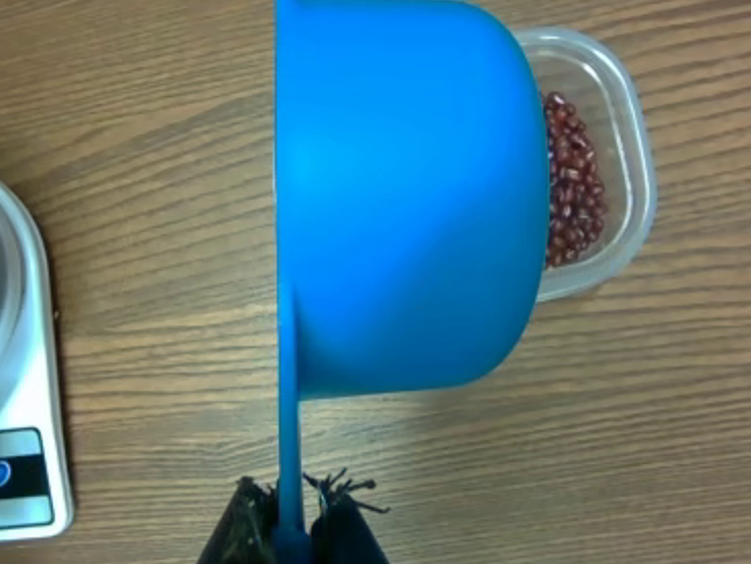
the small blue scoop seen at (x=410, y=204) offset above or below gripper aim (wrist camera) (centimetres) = up by 4.2
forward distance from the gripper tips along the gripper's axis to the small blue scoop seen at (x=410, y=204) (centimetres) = 1.8
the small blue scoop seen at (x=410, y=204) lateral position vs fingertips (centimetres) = right by 1.4
